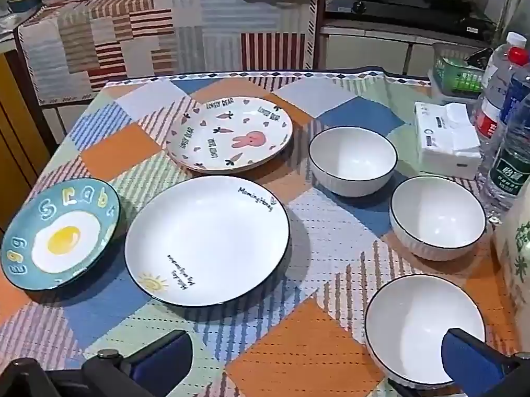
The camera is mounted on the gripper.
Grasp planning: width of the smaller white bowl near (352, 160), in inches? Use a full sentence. Side to side, the width of the smaller white bowl near (352, 160) is about 4.6 inches.
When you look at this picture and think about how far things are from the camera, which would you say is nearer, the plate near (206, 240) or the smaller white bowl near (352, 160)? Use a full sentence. Depth-wise, of the plate near (206, 240) and the smaller white bowl near (352, 160), the nearer is the plate.
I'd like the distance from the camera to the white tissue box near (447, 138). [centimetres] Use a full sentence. Relative to the camera, the white tissue box near (447, 138) sits at a depth of 54.4 centimetres.
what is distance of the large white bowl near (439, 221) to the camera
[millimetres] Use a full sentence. From the viewpoint of this photo, the large white bowl near (439, 221) is 479 millimetres away.
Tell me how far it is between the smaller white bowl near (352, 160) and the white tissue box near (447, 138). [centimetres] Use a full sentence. The vector from the smaller white bowl near (352, 160) to the white tissue box near (447, 138) has a length of 15.0 centimetres.
